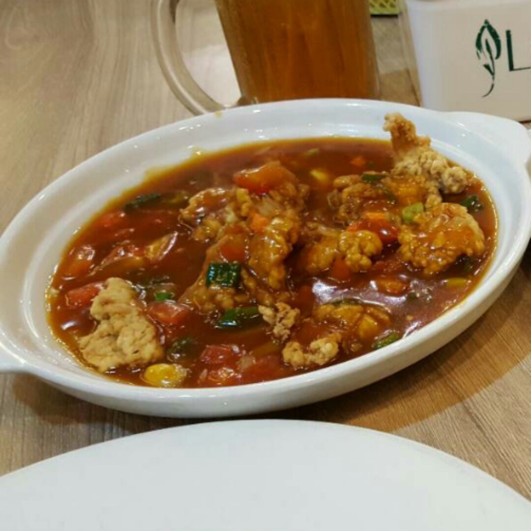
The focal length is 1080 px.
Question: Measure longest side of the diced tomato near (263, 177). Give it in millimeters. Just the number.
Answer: 26

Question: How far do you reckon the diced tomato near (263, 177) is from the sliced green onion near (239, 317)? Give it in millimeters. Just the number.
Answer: 87

